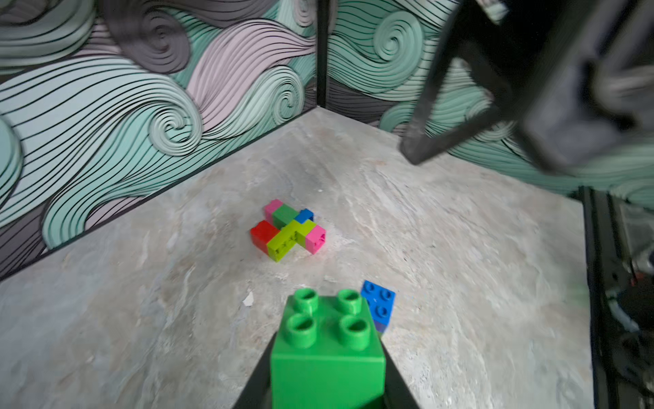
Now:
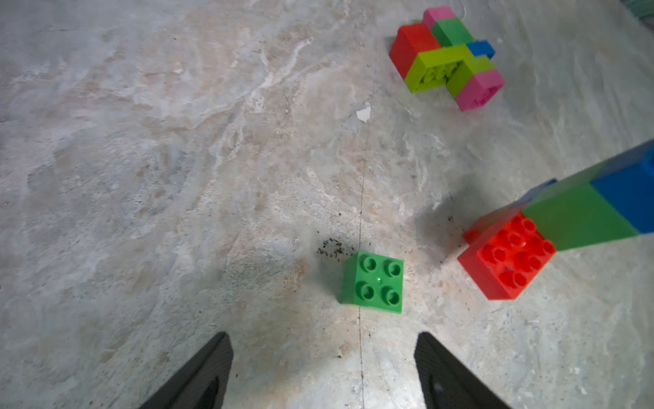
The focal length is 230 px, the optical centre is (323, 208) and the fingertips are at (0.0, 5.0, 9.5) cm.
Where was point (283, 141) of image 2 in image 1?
[193, 364]
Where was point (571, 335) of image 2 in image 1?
[436, 375]
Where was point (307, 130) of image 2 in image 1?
[210, 341]
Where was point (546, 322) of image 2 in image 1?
[418, 377]
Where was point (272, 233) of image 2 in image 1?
out of view
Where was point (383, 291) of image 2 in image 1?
out of view
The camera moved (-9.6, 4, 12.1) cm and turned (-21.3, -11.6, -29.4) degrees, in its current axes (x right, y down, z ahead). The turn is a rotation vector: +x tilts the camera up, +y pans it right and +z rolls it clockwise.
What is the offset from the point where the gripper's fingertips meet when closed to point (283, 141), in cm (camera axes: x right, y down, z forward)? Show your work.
In image 1: (193, 364)
Lens distortion: small, but non-square pixels can throw off triangulation
Estimated depth ≈ 21.7 cm
Right of the camera ≈ -3.8 cm
Down from the camera ≈ -5.9 cm
Offset = (right, down, depth) - fingertips = (-3.8, -5.9, 21.7) - (0.0, 5.0, 9.5) = (-3.8, -10.9, 12.2) cm
Between the fingers? no
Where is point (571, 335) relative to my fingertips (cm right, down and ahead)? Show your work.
In image 1: (436, 375)
Lens distortion: small
Corrected for the turn = (436, 375) rotated by (21.3, 11.6, 29.4) degrees = (399, 316)
Shift in x = 399 - 571 = -172 px
Pixels from centre = 399 - 323 = 76 px
Depth = (focal length × move right - pixels from centre × move ahead) / shift = (230 × (-9.6) - 76 × 12.1) / (-172) = (-2208 - 919.6) / (-172) = -3127.6 / (-172) = 18.2 cm
Right of the camera ≈ 19.8 cm
Down from the camera ≈ 9.5 cm
Offset = (right, down, depth) - fingertips = (19.8, 9.5, 18.2) - (0.0, 5.0, 9.5) = (19.8, 4.5, 8.7) cm
Between the fingers? no
